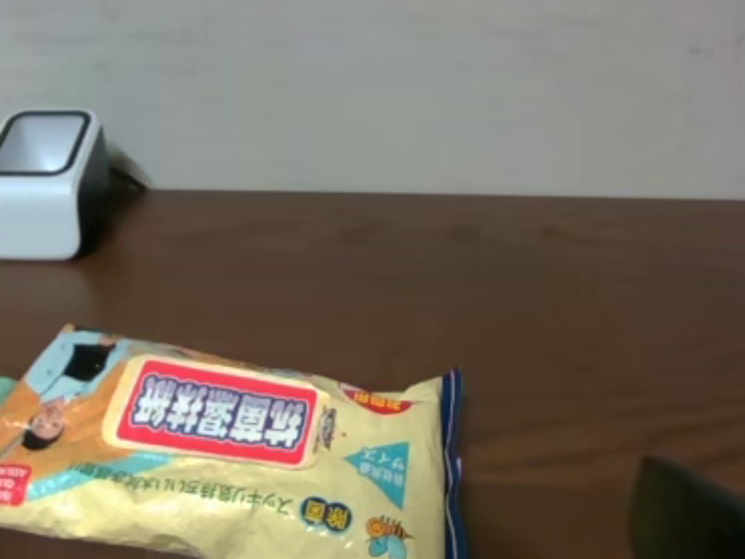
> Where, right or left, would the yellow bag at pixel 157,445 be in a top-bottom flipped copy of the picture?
left
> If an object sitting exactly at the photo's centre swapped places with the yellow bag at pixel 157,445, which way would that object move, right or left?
left
